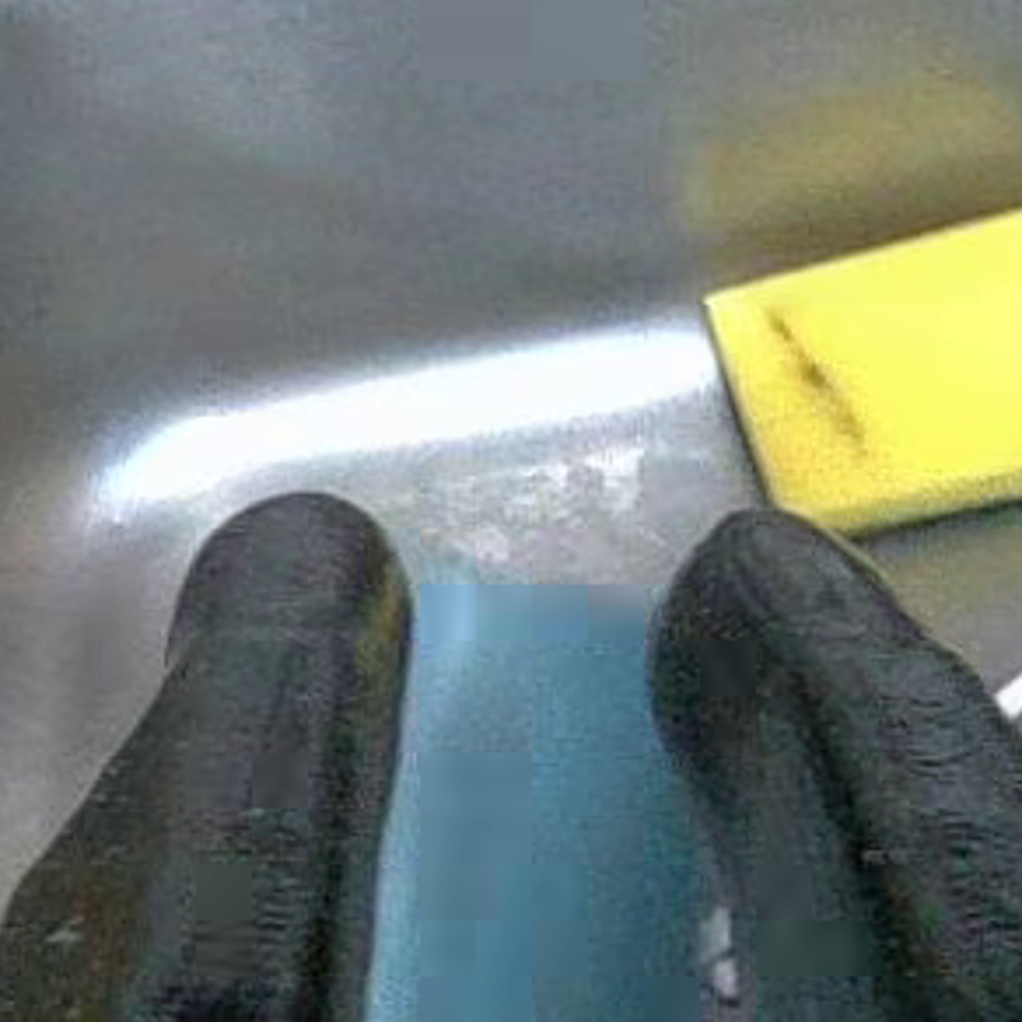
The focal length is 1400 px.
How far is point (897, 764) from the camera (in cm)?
6.8
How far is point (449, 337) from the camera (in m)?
0.36
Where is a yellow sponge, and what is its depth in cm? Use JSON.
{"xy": [974, 365], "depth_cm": 32.6}
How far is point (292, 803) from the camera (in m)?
0.07
